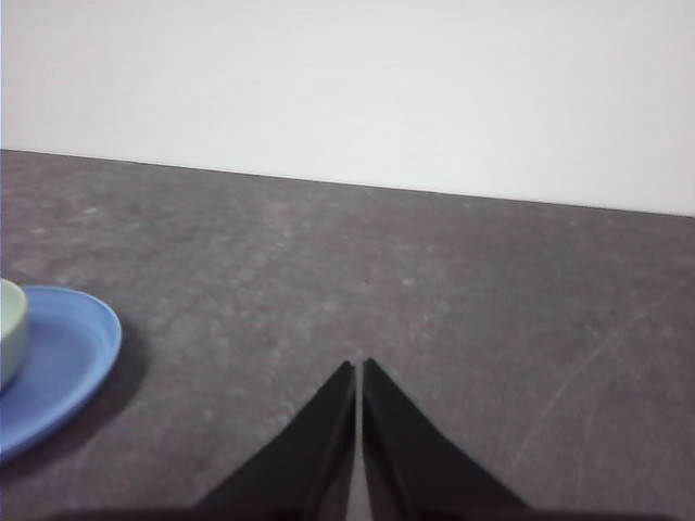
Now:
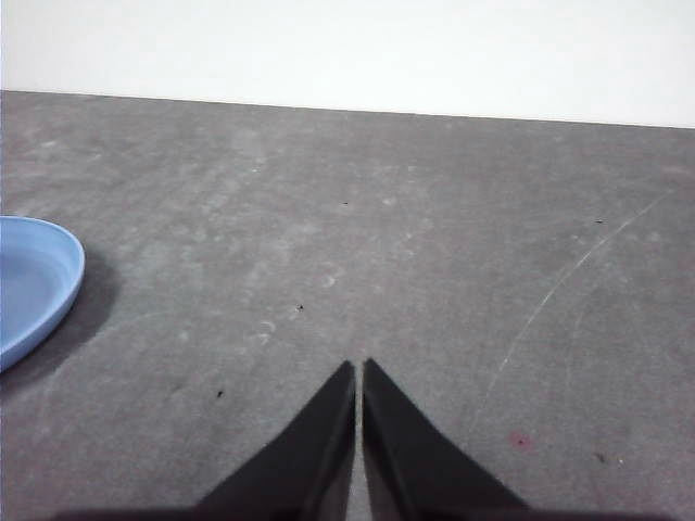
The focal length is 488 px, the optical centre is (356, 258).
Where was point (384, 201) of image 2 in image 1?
[404, 281]
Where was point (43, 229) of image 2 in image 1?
[84, 301]
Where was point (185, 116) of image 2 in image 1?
[218, 187]
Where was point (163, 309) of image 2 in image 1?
[190, 386]
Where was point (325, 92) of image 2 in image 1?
[350, 169]
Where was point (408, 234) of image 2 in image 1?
[426, 317]
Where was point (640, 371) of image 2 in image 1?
[651, 475]
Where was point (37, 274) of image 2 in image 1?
[75, 343]
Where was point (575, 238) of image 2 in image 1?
[588, 329]
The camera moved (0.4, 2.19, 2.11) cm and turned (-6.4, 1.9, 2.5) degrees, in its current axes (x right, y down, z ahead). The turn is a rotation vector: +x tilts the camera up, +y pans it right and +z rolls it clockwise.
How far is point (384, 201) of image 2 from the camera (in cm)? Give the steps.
Same point in image 1: (404, 281)
Lens distortion: small
Without the rotation = (404, 281) rotated by (6.4, -1.9, -2.5) degrees = (388, 225)
Disparity in y = 225 - 201 = 24 px
Pixels from centre = 225 - 258 = -33 px
Depth = (focal length · move down - pixels from centre · move ahead) / disparity = (488 · 2.19 - (-33) · 2.11) / 24 = (1068.72 - (-69.63)) / 24 = 1138.35 / 24 = 47.4 cm
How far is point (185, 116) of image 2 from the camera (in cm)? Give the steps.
Same point in image 1: (218, 187)
Lens distortion: small
Without the rotation = (218, 187) rotated by (6.4, -1.9, -2.5) degrees = (193, 136)
Disparity in y = 136 - 116 = 20 px
Pixels from centre = 136 - 258 = -122 px
Depth = (focal length · move down - pixels from centre · move ahead) / disparity = (488 · 2.19 - (-122) · 2.11) / 20 = (1068.72 - (-257.42)) / 20 = 1326.14 / 20 = 66.3 cm
